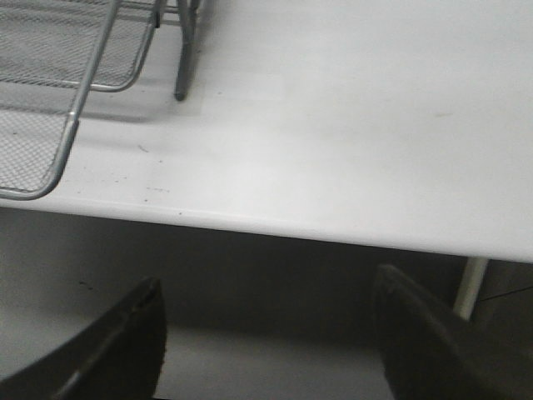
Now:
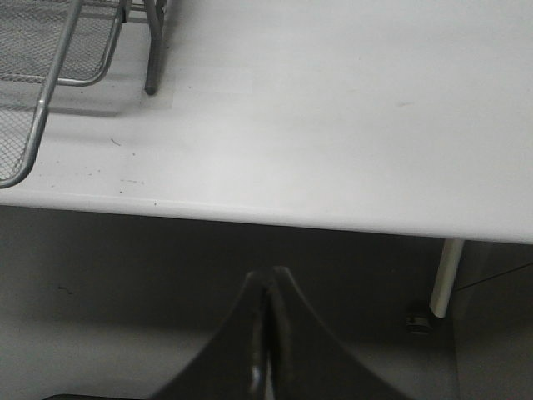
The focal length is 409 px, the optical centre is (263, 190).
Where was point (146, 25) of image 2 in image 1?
[179, 28]
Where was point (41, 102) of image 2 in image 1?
[72, 113]
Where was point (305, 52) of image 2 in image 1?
[339, 61]
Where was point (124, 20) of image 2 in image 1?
[157, 24]
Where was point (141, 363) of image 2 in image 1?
hidden
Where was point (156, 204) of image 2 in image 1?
[181, 214]
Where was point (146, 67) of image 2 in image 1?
[176, 72]
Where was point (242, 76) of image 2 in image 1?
[273, 83]
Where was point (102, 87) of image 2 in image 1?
[132, 91]
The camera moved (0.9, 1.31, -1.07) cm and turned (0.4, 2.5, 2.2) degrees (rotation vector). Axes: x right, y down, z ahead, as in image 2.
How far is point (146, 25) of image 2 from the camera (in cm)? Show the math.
Same point in image 1: (179, 28)
Lens distortion: small
Corrected for the turn = (179, 28) rotated by (-0.4, -2.5, -2.2) degrees = (154, 33)
Shift in x = 154 - 146 = 8 px, too small to triangulate
Depth ≈ 42.4 cm
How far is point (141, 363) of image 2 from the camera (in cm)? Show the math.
Same point in image 1: hidden, so can't triangulate
Depth ≈ 95.6 cm
